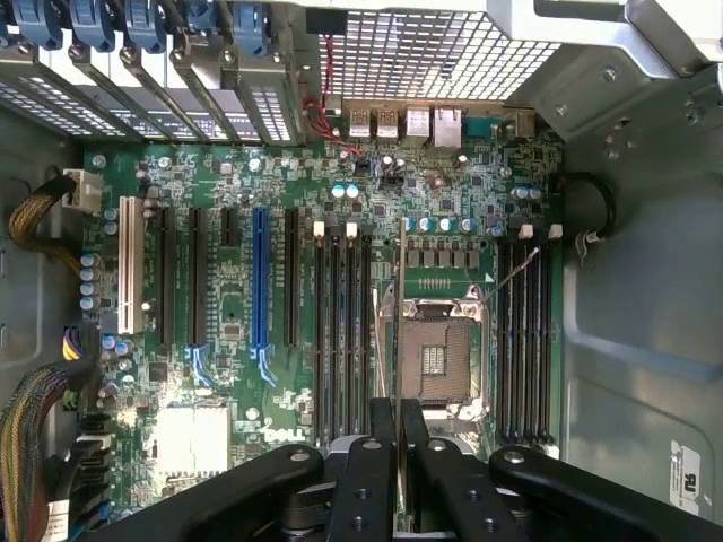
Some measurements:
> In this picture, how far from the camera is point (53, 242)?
26.3 centimeters.
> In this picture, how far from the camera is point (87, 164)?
28.8 centimeters.
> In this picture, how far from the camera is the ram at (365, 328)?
29.5 centimeters.
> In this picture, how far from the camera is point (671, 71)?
17.3 centimeters.
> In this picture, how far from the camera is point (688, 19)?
16.1 centimeters.
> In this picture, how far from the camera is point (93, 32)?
16.9 centimeters.
